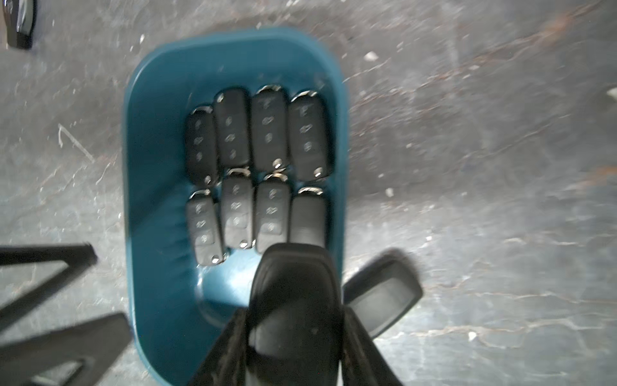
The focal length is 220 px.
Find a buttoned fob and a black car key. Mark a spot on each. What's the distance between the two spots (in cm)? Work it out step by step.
Buttoned fob: at (273, 196), depth ≈ 18.9 cm
Black car key: at (230, 101), depth ≈ 19.1 cm
Difference in the image plane ≈ 8.7 cm
Depth difference = 19.1 - 18.9 = 0.2 cm
Total distance = √(difference in the image plane² + depth difference²) = √(8.7² + 0.2²) = 8.7 cm
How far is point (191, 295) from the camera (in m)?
0.227
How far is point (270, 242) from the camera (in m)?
0.192
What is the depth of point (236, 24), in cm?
20.3
